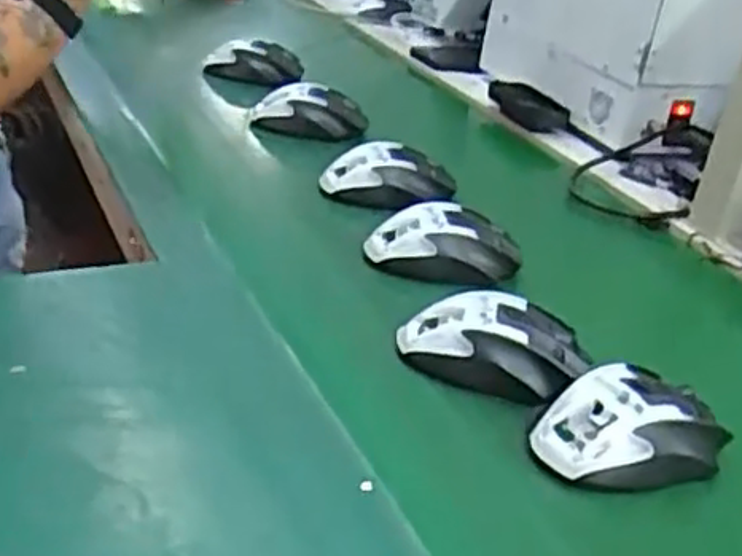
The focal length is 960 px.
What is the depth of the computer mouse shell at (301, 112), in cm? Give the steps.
Opposite edges: (250, 109), (367, 128)
Real size: about 12.2 cm
Size in pixels = sqrt((367 - 250)^2 + (128 - 109)^2) = 119 px
Distance from the camera = focal length * real size / size in pixels = 960 * 12.2 / 119 = 98.4 cm
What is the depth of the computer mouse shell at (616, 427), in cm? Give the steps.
Opposite edges: (526, 437), (730, 436)
Real size: about 11.3 cm
Size in pixels = sqrt((730 - 526)^2 + (437 - 436)^2) = 204 px
Distance from the camera = focal length * real size / size in pixels = 960 * 11.3 / 204 = 53.2 cm
